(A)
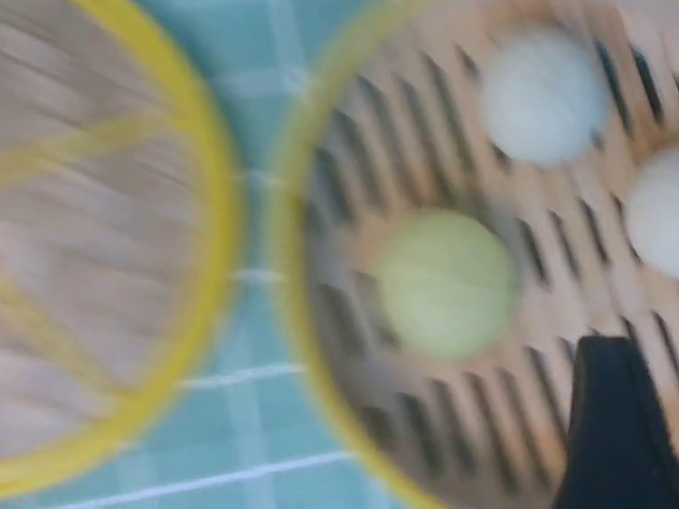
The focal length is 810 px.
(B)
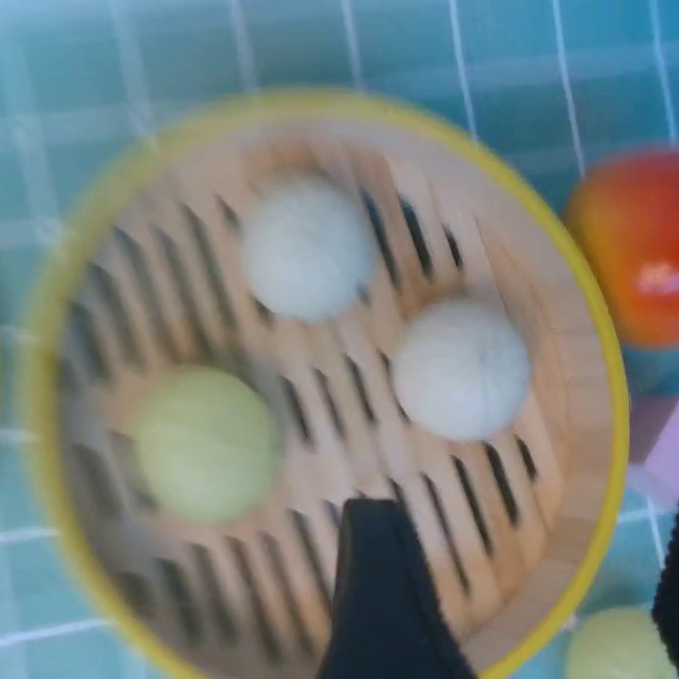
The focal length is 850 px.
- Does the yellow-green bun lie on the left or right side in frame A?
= right
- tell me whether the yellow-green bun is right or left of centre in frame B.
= left
